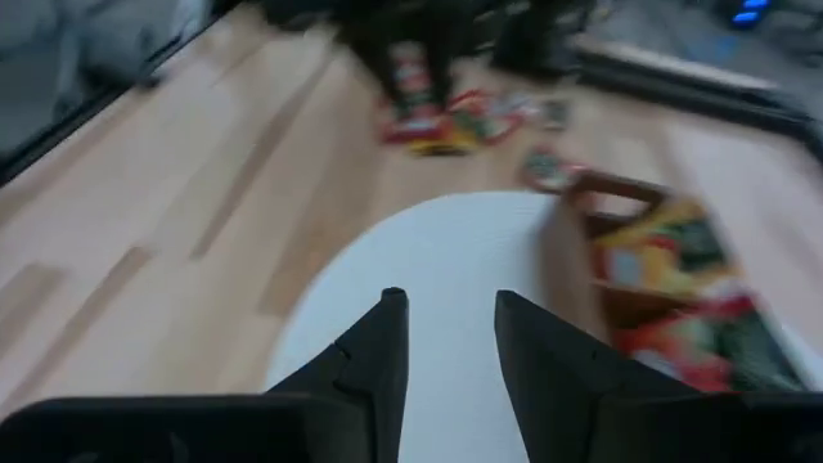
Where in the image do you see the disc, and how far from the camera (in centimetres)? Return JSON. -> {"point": [437, 269], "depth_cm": 27.4}
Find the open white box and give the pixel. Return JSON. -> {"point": null}
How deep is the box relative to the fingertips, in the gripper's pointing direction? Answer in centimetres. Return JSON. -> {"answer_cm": 12.7}
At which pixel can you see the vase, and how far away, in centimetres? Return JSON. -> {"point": null, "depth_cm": null}
